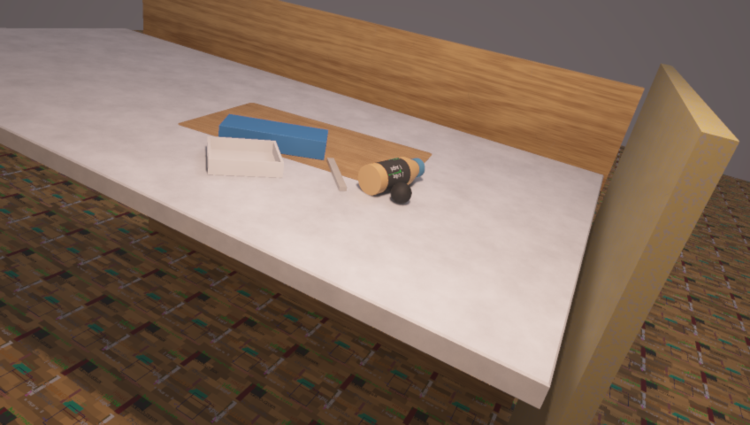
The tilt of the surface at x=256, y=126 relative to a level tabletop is 1°.
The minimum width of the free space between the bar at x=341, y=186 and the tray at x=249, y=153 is 75mm.
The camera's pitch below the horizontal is 26°.
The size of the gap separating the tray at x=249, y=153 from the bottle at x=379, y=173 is 105mm.
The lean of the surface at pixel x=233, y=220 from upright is 90°.
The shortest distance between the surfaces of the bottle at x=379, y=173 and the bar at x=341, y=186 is 18mm.
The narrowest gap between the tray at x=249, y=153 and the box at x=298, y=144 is 5mm.
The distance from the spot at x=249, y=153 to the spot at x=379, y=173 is 211mm.
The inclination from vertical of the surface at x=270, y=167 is 0°.
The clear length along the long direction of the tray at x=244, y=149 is 92mm.
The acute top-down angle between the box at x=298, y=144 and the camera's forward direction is 83°.
